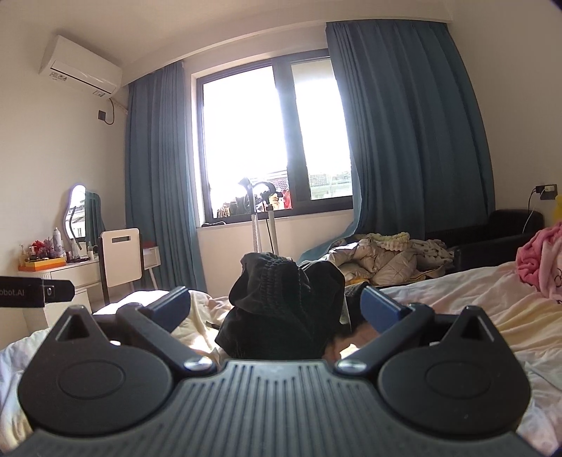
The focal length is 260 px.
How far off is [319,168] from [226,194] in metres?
0.816

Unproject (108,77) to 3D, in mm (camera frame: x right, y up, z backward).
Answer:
(-1421, 1268, -1635)

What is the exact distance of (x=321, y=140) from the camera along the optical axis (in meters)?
1.976

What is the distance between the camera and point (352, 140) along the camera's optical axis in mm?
1689

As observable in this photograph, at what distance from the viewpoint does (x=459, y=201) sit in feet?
5.216

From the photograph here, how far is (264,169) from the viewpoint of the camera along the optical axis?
83.86 inches

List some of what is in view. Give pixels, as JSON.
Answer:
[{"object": "pink garment", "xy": [543, 260]}, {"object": "dark armchair", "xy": [492, 235]}]

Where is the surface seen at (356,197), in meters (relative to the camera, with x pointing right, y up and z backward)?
(0.542, 0.198, -1.694)

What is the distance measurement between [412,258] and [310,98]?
149.9cm

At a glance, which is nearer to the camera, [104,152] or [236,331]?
[236,331]

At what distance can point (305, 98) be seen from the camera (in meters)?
1.990

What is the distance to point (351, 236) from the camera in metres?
1.612

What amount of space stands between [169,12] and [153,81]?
78.5 cm

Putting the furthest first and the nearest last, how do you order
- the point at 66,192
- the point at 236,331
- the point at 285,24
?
the point at 285,24 → the point at 66,192 → the point at 236,331

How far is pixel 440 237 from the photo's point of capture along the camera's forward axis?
1.589 metres

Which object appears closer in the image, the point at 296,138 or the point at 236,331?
the point at 236,331

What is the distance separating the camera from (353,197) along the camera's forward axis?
1.722 m

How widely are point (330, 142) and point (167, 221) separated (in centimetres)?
146.3
